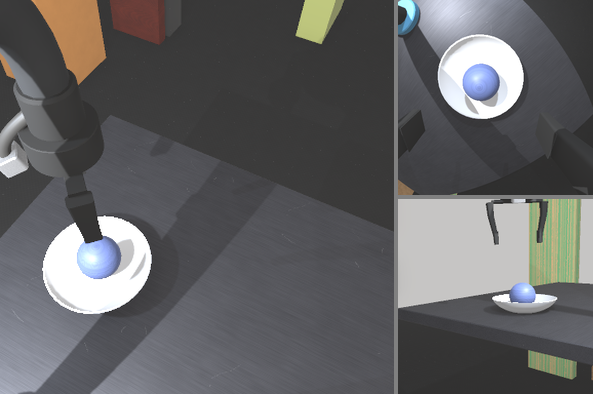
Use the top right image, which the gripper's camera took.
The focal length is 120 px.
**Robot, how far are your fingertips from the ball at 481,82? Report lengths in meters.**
0.099

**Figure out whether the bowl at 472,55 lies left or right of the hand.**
left

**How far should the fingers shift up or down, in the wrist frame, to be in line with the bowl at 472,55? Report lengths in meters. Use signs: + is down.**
-0.051

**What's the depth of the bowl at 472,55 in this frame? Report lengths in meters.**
0.243

